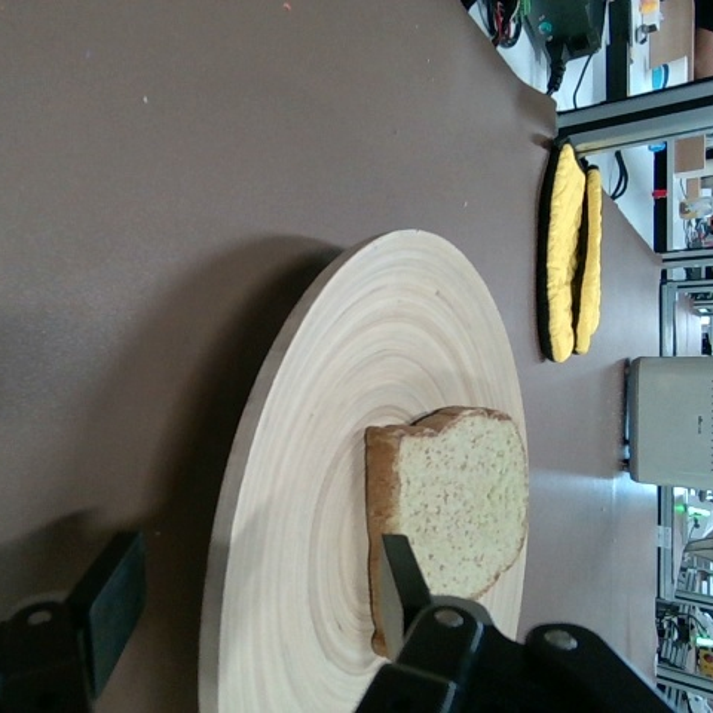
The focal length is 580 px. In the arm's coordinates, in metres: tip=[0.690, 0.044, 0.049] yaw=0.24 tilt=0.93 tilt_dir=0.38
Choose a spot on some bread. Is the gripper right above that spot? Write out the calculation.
Bread: at (447, 476)
Going straight down, the gripper lands at: (234, 574)
Gap right in the image ≈ 0.175 m
Gap up in the image ≈ 0.003 m
Image right, in the arm's axes = (cos(yaw), sin(yaw)) = (cos(0.24), sin(0.24)) = (0.971, 0.238)
Image up, in the arm's axes = (-sin(yaw), cos(yaw)) = (-0.238, 0.971)
Move = gap right × image right + gap up × image up = 0.175 × (0.971, 0.238) + 0.003 × (-0.238, 0.971) = (0.169, 0.045) m
New position = tip + move = (0.690, 0.044) + (0.169, 0.045) = (0.859, 0.089) m
Length of the move = √(0.169² + 0.045²) = 0.175 m
Lined up (within 0.02 m)? 0.175 ≥ 0.02, so no
